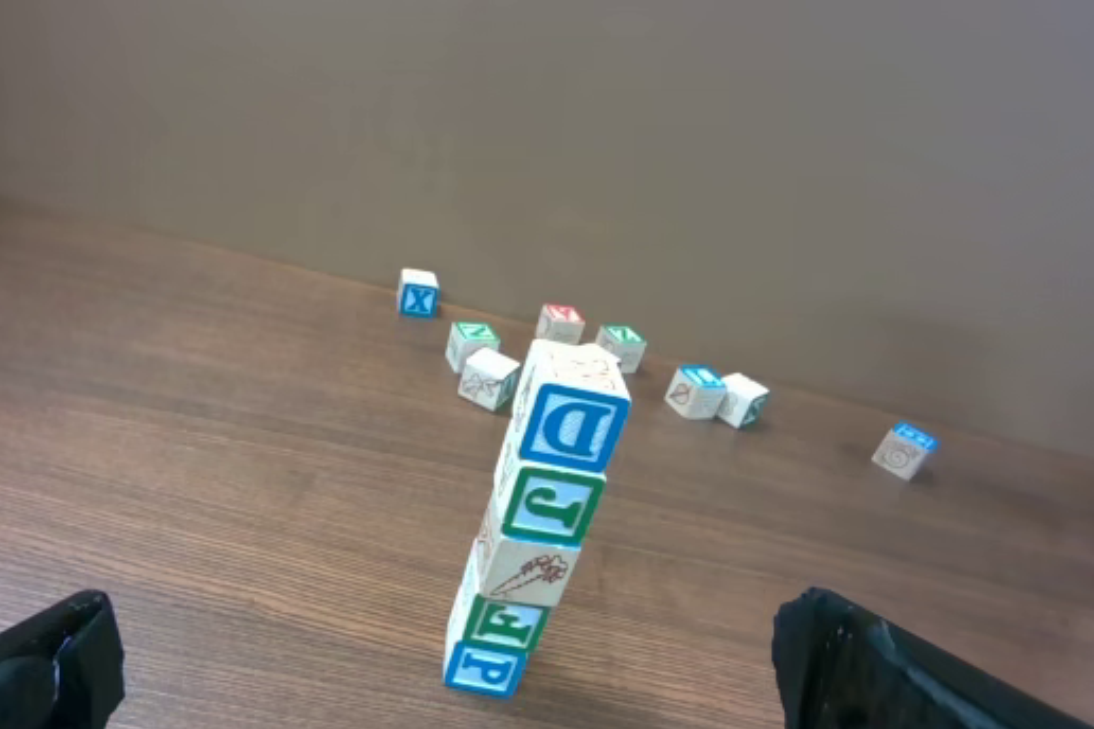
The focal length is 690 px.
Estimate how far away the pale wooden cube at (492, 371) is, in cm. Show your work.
True span ≈ 3.8 cm
Edges: (476, 403), (501, 354)
Apparent span = √((501 − 476)² + (403 − 354)²) = 55 px
Depth = focal length × true span / apparent span = 690 × 3.8 / 55 = 47.7 cm
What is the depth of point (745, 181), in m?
0.55
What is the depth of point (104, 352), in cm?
43.6
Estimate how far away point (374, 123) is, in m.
0.56
